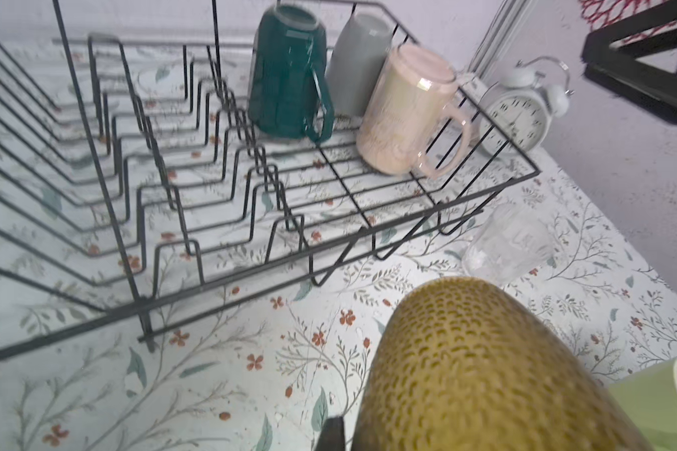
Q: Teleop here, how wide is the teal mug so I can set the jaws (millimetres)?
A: ~78 millimetres
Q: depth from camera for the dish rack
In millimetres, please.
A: ~304 millimetres
